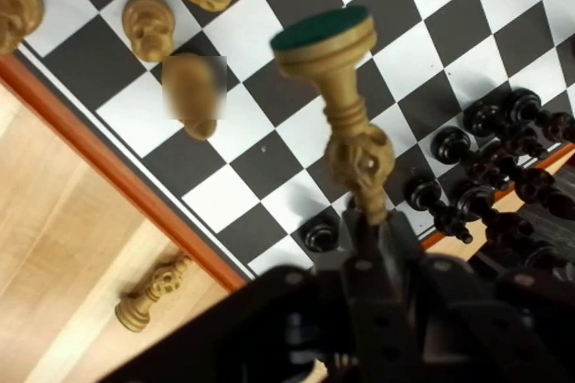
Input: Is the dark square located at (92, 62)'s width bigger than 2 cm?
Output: yep
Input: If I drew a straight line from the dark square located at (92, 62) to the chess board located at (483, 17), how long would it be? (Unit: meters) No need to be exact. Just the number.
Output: 0.25
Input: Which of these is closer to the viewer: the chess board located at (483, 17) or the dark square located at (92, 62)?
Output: dark square
